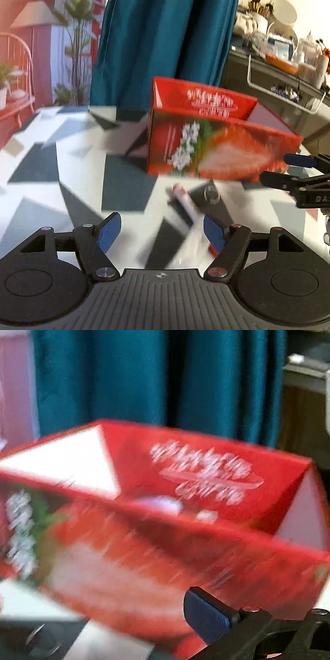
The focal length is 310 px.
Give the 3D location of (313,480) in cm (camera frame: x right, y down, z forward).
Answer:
(15.9, -1.7, 30.8)

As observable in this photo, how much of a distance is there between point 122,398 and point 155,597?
0.372 meters

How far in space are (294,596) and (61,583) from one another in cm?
19.1

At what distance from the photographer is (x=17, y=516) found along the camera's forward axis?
0.251 meters

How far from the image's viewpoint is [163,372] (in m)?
0.485

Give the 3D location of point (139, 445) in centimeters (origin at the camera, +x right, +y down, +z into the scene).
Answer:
(-3.4, -6.8, 43.4)

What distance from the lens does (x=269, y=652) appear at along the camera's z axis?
7.7 centimetres

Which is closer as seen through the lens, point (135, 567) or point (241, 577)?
point (241, 577)

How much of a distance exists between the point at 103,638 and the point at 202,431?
1.226 feet

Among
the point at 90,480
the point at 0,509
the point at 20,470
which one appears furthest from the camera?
the point at 90,480

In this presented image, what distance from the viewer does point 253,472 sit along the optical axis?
38.6cm

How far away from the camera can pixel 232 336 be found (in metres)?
0.449

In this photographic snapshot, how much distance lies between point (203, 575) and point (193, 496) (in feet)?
0.754

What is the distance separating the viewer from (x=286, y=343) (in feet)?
1.874

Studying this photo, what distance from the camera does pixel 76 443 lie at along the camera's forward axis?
1.296 ft

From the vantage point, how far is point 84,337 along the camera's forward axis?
18.56 inches

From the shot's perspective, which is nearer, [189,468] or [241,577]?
[241,577]

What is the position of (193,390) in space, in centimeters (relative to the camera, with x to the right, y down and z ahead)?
(5.2, -17.0, 50.1)

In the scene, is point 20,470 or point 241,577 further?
point 20,470

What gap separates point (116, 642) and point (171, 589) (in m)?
0.081

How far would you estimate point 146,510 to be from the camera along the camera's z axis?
0.201 metres

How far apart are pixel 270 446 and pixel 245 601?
0.438 metres

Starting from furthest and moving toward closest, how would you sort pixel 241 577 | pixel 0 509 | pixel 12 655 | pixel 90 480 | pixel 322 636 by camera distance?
pixel 90 480 > pixel 0 509 > pixel 12 655 > pixel 241 577 > pixel 322 636
